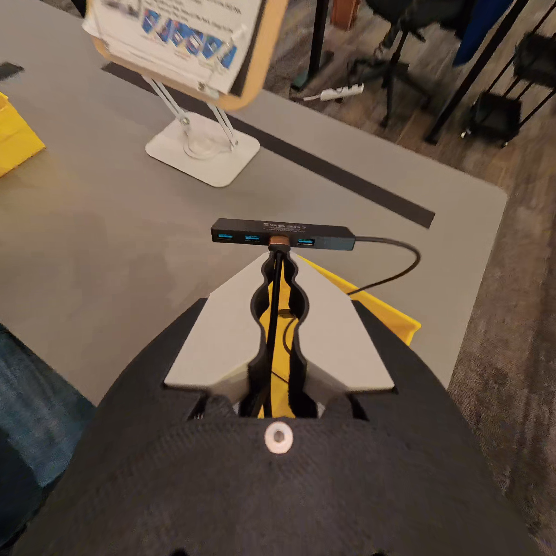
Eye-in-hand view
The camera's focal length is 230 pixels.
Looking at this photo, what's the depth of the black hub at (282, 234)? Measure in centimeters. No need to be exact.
It's roughly 17 cm from the lens.
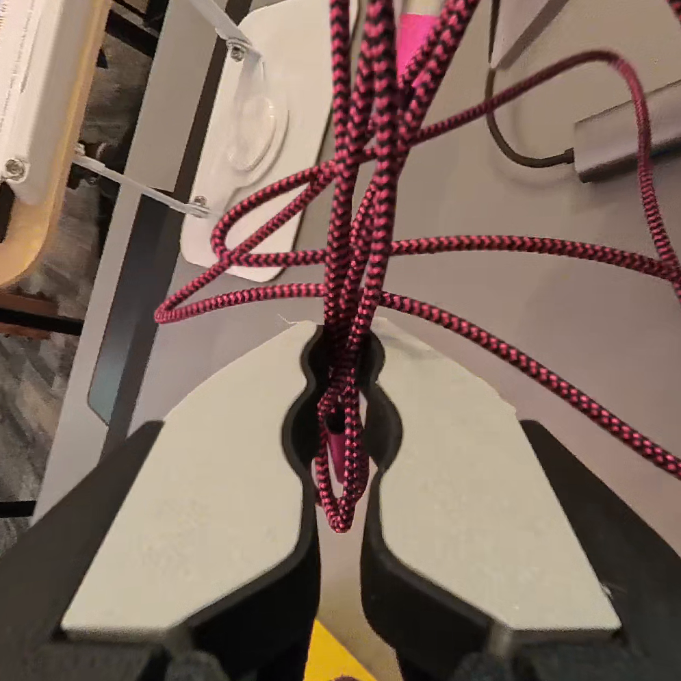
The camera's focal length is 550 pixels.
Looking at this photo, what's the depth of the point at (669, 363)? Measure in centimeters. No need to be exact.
It's roughly 23 cm from the lens.
